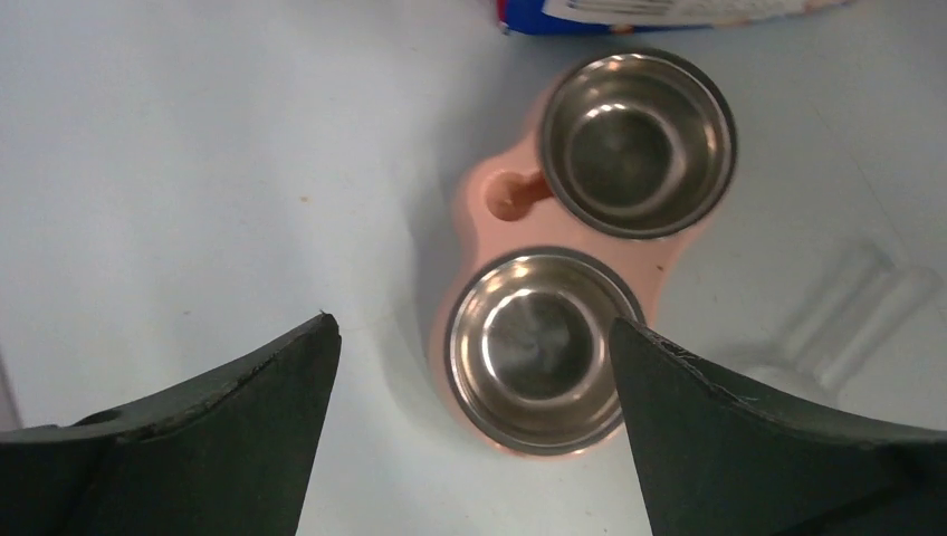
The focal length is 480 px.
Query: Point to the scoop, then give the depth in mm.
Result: (850, 324), 361 mm
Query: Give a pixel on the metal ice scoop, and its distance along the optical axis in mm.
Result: metal ice scoop not visible
